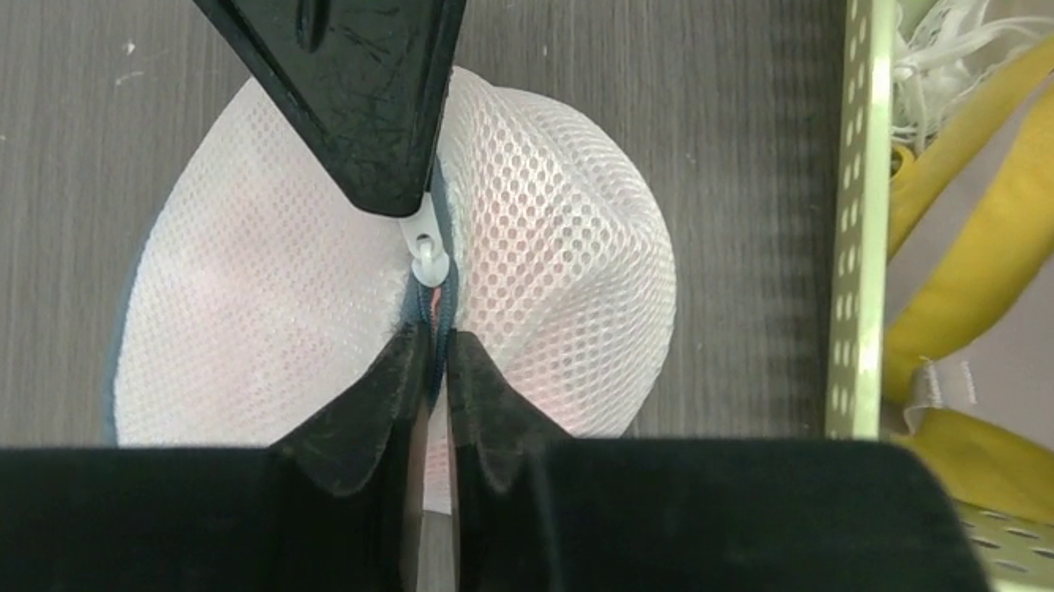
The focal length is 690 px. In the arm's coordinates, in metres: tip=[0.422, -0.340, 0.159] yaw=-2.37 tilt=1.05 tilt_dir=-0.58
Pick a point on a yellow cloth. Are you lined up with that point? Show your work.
Yellow cloth: pixel (1002, 472)
Spot straight below the gripper: (557, 348)
Error right in the image ≈ 0.139 m
Error up in the image ≈ -0.038 m
Image right, in the arm's axes = (cos(yaw), sin(yaw)) = (cos(-2.37), sin(-2.37)) = (-0.717, -0.697)
Image up, in the arm's axes = (-sin(yaw), cos(yaw)) = (0.697, -0.717)
Move = error right × image right + error up × image up = 0.139 × (-0.717, -0.697) + (-0.038) × (0.697, -0.717) = (-0.126, -0.070) m
New position = tip + move = (0.422, -0.340) + (-0.126, -0.070) = (0.296, -0.410) m
Length of the move = √((-0.126)² + (-0.070)²) = 0.144 m
Lined up (within 0.02 m)? 0.144 ≥ 0.02, so no
